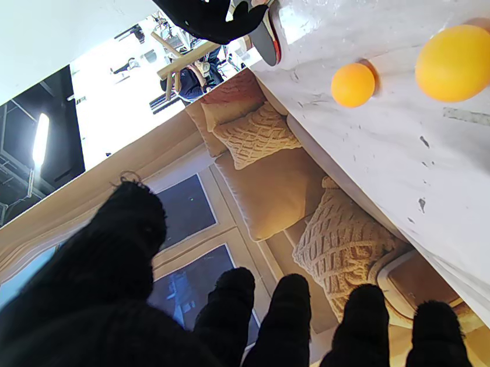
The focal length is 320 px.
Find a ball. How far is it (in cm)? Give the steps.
Position in the image: (459, 56)
Opposite edges: (457, 26), (457, 101)
Apparent span = 101 − 26 = 75 px
Real span ≈ 3.8 cm
Depth = focal length × real span ÷ apparent span = 320 × 3.8 ÷ 75 = 16.2 cm
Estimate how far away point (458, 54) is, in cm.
16.2
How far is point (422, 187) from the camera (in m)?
0.324
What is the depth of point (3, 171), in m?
3.790
